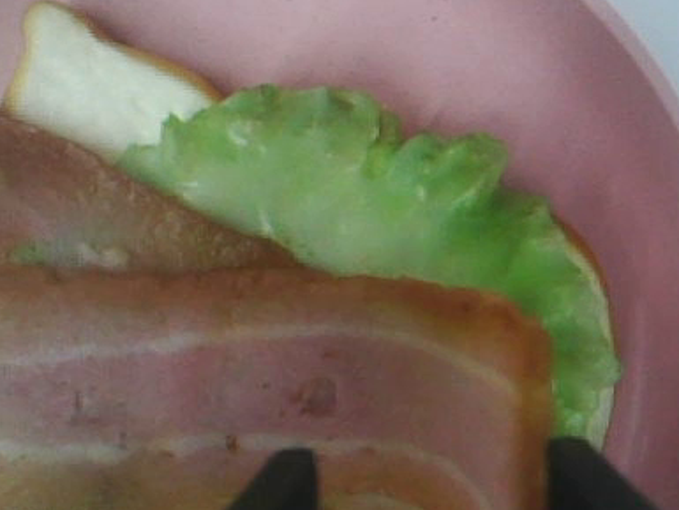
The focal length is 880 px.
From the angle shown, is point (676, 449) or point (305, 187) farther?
point (676, 449)

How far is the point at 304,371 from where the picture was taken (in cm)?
15.2

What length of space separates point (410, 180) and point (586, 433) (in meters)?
0.06

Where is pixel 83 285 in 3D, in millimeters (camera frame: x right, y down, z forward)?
(-42, 5, 150)

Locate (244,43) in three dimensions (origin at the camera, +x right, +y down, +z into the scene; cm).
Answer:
(-1.8, -4.1, 17.7)

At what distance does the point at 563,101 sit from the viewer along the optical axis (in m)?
0.18

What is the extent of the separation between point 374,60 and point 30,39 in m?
0.06

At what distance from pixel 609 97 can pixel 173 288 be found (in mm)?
90

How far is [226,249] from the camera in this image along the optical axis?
155 mm

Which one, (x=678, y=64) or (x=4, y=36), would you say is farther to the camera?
(x=678, y=64)

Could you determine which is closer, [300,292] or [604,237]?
[300,292]

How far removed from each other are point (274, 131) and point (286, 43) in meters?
0.03

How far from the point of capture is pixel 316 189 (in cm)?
15.9

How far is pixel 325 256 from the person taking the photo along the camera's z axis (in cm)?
15.8

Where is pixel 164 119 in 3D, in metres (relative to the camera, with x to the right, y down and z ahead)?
(-0.030, -0.024, 0.160)

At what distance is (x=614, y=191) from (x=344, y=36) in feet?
0.21

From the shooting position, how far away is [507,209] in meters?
0.17

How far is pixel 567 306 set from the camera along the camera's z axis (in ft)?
0.55

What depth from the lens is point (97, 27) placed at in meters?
0.16

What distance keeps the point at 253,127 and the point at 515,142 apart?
0.06 metres

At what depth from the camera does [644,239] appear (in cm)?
17.9
